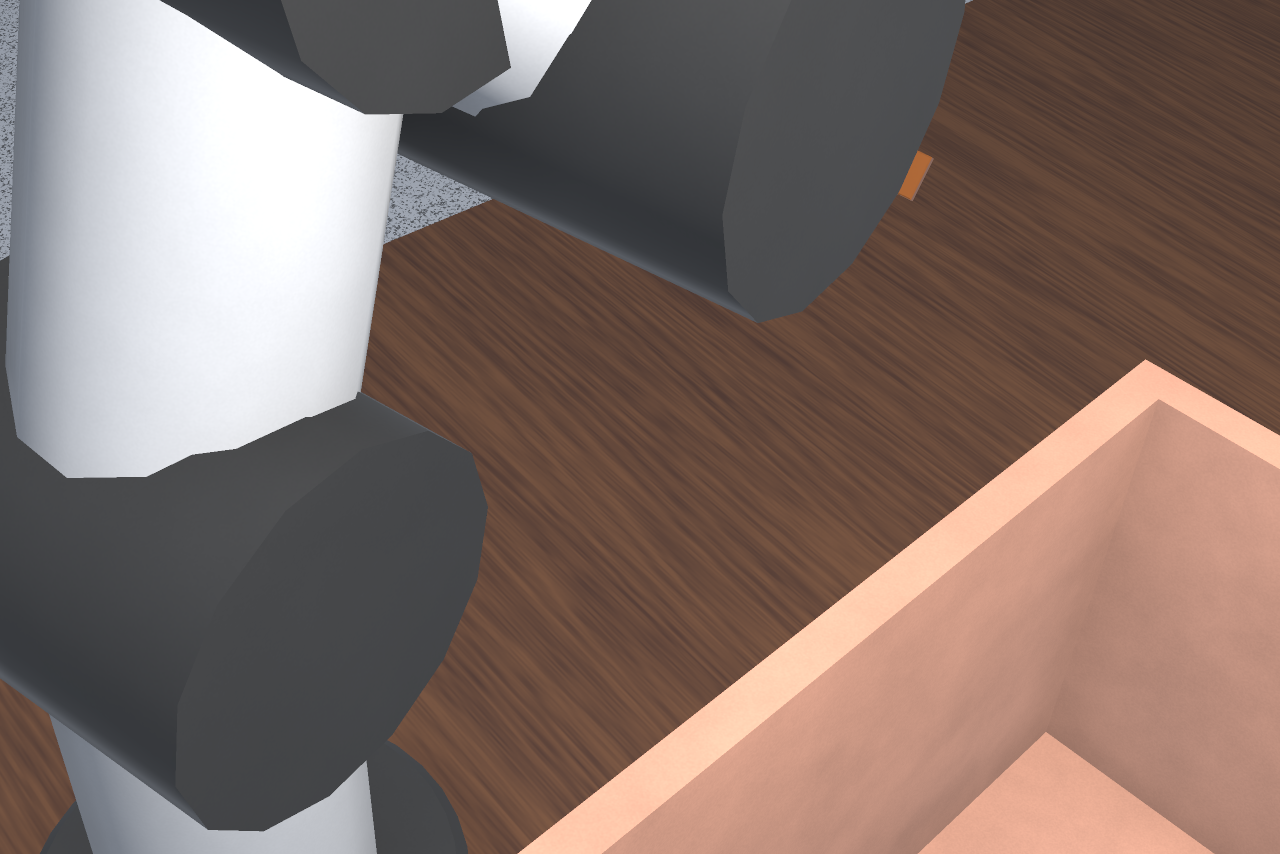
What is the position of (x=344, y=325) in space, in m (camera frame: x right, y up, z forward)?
(-0.066, 0.023, 0.376)

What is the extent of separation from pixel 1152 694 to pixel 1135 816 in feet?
0.18

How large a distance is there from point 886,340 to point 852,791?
0.34 meters

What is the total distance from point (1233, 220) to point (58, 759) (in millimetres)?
634

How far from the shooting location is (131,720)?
14.42 inches

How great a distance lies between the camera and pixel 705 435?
0.74 metres

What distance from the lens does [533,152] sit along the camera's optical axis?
0.37 meters

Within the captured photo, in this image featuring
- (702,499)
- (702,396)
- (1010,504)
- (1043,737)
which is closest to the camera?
(1010,504)

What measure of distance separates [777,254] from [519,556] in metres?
0.33

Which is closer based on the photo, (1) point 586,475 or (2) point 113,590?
(2) point 113,590

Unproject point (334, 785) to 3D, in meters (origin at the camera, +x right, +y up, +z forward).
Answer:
(-0.078, -0.091, 0.427)

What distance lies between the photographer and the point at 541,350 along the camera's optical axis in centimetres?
78.2

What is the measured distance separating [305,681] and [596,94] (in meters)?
0.15

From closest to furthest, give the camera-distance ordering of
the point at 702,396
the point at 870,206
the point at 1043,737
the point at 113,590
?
the point at 113,590 < the point at 870,206 < the point at 1043,737 < the point at 702,396

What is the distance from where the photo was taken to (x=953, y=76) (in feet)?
3.21

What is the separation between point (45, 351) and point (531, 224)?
504 millimetres

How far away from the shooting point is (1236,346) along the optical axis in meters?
0.81

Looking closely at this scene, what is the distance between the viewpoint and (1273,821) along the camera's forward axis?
0.56 meters

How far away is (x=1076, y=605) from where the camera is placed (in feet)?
1.87

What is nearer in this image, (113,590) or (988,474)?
(113,590)

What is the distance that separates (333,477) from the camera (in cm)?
36.6

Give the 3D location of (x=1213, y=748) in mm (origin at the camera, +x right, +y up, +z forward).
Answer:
(194, -109, 568)
